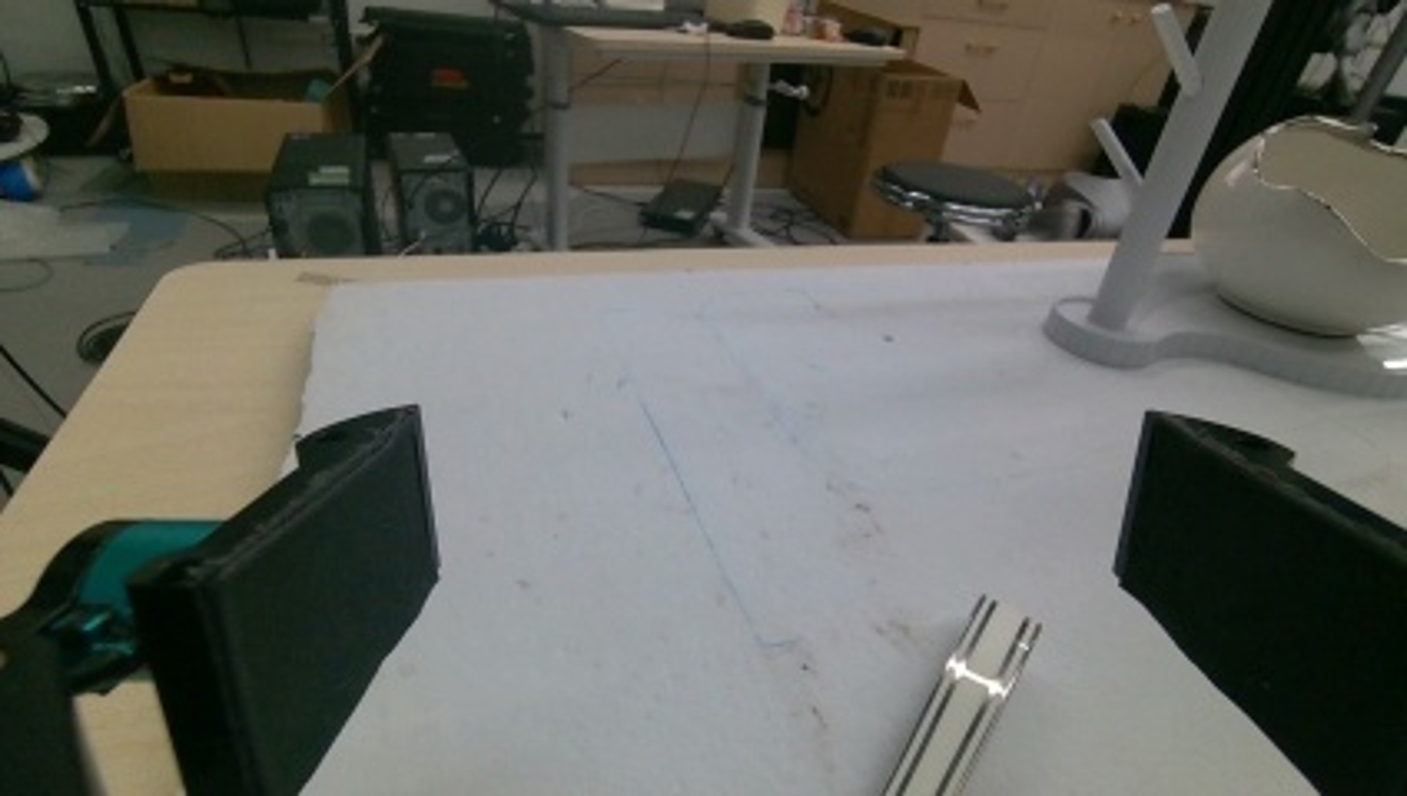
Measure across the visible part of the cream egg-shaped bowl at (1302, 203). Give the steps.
Real size ≈ 12.3 cm
Opposite edges: (1299, 121), (1299, 330)
Apparent size = 330 - 121 = 209 px
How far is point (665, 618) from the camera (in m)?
0.212
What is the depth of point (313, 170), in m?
1.392
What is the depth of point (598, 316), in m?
0.369
